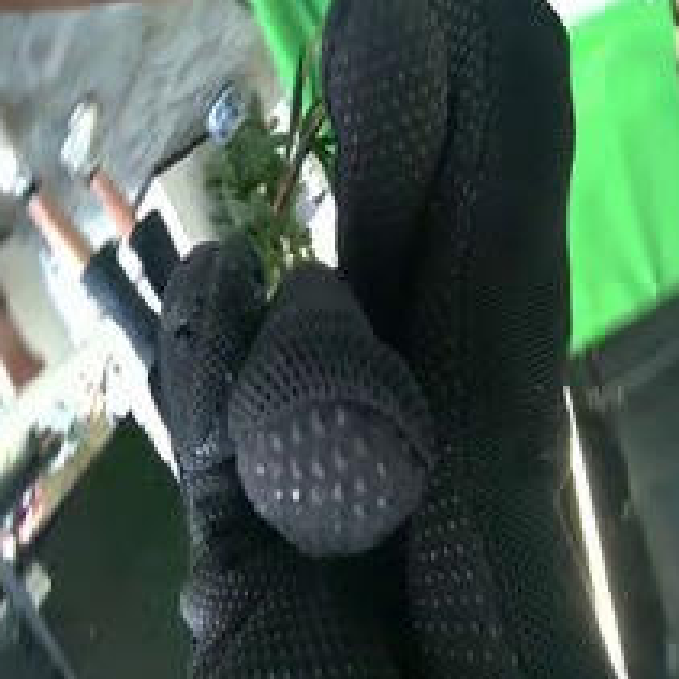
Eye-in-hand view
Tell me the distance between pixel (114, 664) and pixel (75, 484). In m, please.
approximately 0.177 m
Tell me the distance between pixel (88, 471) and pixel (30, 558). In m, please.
approximately 0.096 m
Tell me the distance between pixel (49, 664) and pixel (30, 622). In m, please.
approximately 0.045 m
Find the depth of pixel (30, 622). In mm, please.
approximately 550 mm
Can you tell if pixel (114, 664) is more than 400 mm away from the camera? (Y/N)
Y
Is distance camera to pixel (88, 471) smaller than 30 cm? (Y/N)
N
